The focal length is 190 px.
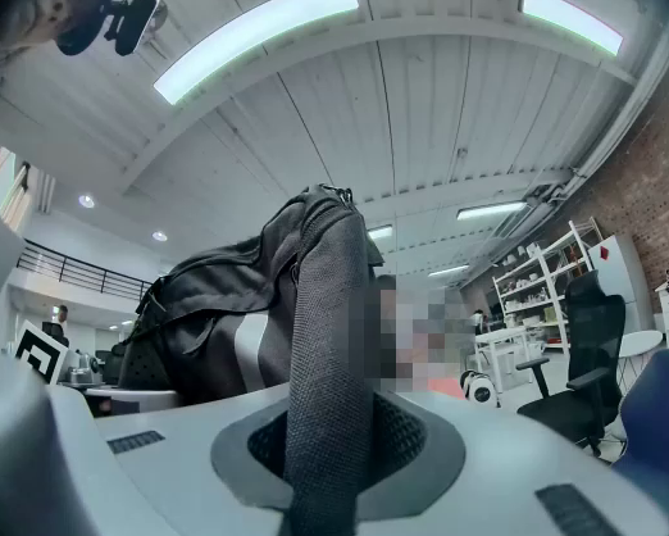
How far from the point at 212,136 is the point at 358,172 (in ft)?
5.08

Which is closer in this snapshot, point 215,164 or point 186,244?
point 215,164

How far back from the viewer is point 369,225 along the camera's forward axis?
10.314ft

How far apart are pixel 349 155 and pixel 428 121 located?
874 millimetres

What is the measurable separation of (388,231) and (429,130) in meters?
1.40

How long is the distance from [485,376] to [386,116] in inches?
116.96

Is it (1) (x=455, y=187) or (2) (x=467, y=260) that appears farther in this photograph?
(2) (x=467, y=260)

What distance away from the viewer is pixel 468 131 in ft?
5.23

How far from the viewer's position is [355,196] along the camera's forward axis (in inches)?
99.62

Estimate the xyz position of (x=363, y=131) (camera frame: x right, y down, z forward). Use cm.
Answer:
(26.0, -131.3, 166.1)

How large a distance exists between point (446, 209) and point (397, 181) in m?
1.24

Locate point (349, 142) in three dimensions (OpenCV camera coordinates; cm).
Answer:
(13.4, -124.9, 177.2)

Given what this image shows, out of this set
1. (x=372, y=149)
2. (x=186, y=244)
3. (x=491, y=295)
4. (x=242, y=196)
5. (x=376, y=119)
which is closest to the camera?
(x=376, y=119)

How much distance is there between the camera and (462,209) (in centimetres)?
242.5

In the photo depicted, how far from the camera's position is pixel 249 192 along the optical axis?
2.20m

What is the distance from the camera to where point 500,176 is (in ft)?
7.06

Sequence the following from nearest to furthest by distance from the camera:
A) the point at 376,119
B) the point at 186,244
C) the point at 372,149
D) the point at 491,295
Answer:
the point at 376,119, the point at 372,149, the point at 186,244, the point at 491,295

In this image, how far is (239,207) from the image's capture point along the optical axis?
239.1cm

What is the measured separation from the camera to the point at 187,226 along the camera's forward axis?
2.49 m

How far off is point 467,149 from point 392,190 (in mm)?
1063

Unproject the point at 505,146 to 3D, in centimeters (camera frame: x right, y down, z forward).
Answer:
(206.2, -155.3, 169.6)

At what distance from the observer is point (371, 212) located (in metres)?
2.63

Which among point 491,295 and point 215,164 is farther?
point 491,295
